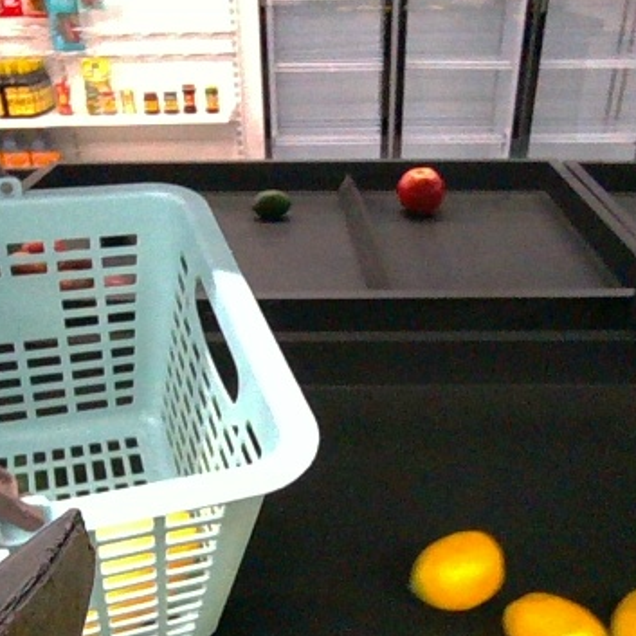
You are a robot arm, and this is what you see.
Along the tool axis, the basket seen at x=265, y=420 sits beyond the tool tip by 21.1 centimetres.
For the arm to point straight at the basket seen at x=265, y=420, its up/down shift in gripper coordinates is 12.5 centimetres down.
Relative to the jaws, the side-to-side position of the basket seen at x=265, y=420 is 3.0 centimetres left.
